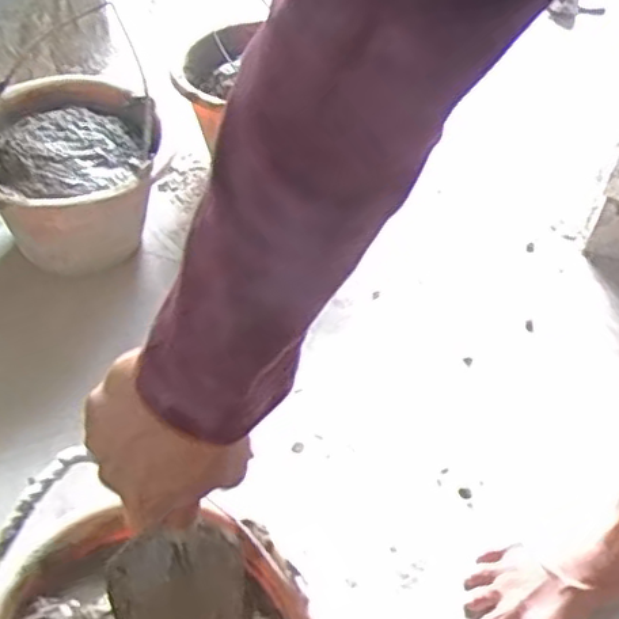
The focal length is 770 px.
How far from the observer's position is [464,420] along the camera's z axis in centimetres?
87.0

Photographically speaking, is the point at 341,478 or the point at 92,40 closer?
the point at 341,478

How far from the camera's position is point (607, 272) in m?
1.024

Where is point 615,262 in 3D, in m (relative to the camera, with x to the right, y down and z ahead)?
(0.401, -0.062, 1.029)

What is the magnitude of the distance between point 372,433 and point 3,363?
43.2 cm

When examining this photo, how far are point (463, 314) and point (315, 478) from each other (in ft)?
0.933

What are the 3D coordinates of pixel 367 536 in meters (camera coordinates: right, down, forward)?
(0.056, 0.222, 0.763)

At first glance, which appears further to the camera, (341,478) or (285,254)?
(341,478)

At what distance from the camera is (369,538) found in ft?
2.506

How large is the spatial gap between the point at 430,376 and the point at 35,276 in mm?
503

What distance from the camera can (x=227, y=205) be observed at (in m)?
0.334

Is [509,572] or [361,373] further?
[361,373]

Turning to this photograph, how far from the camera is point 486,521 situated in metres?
0.793

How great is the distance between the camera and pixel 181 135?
1.812m

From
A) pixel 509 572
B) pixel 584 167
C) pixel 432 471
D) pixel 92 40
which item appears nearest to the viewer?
pixel 509 572

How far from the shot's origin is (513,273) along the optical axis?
3.307 feet

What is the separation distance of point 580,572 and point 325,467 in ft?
0.844

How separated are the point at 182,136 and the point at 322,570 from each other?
1294mm

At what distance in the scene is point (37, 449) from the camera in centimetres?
80.3

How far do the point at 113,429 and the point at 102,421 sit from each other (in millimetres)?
12

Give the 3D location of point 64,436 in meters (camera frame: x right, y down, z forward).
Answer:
(-0.261, 0.135, 0.819)

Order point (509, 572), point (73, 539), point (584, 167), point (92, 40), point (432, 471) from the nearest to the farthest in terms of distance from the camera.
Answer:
point (73, 539), point (509, 572), point (432, 471), point (584, 167), point (92, 40)

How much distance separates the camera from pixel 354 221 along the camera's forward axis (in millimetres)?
338
